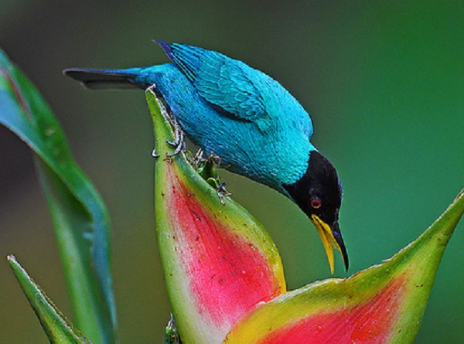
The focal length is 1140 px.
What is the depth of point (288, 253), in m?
0.49
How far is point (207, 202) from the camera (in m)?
0.31
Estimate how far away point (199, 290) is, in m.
0.30
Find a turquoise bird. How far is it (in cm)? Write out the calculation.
Location: (242, 127)
Edges: (68, 69), (339, 199)
Size in the image = sqrt((339 - 68)**2 + (199 - 69)**2) = 301 px
Physical size ~ 11.5 cm
Distance from the camera = focal length * physical size / size in the image = 1140 * 11.5 / 301 = 43.6 cm
